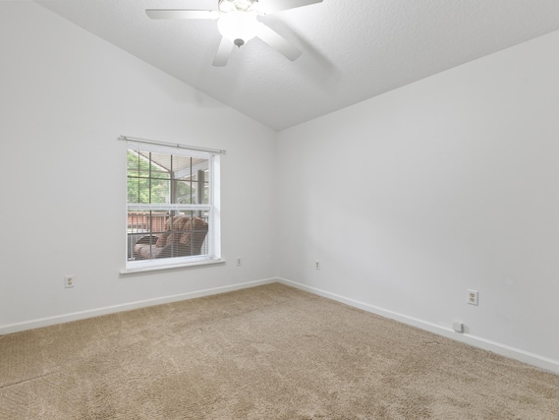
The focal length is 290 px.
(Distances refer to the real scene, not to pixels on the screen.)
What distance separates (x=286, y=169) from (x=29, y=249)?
3.01 m

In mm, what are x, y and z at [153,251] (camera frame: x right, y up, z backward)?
(-1525, -499, -3497)

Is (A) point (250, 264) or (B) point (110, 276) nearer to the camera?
(B) point (110, 276)

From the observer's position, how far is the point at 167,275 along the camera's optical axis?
11.1 ft

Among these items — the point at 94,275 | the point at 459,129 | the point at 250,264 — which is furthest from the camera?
the point at 250,264

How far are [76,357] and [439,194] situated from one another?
3162 mm

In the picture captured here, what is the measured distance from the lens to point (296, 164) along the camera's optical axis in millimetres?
4038

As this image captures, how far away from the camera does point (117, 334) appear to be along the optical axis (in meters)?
2.49

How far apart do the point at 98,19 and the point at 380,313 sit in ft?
13.0

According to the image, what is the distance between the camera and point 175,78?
11.2 feet

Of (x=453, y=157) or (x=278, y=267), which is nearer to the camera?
(x=453, y=157)

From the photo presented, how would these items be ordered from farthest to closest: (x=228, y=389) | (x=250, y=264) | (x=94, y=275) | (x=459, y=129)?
(x=250, y=264) → (x=94, y=275) → (x=459, y=129) → (x=228, y=389)

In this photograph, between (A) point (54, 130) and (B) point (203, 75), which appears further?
(B) point (203, 75)

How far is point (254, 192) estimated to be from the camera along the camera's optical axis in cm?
414

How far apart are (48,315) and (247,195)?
250 cm

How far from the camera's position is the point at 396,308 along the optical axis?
290 cm

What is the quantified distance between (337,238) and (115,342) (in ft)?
7.98

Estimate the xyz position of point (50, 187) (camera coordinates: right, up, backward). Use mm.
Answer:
(-2152, 213, -2687)

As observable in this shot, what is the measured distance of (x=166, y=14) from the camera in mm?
1833

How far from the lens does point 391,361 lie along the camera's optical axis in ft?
6.93

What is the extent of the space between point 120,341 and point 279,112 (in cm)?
303

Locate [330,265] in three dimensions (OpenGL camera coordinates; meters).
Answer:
(0.62, -0.67, -3.56)

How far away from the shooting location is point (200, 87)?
3.53 metres
